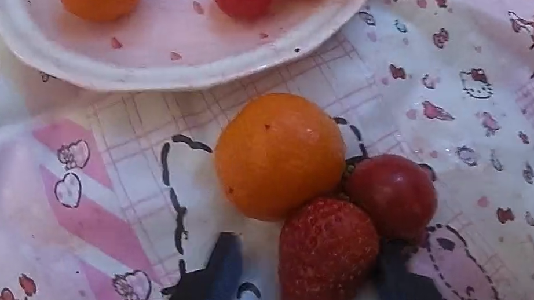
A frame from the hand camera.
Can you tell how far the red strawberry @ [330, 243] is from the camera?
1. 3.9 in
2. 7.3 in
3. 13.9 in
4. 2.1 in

1. 3.9 in

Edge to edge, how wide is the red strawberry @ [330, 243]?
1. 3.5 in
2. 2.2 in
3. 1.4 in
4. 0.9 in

3. 1.4 in

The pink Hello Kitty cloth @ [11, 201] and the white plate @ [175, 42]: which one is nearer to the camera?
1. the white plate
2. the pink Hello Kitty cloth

2. the pink Hello Kitty cloth

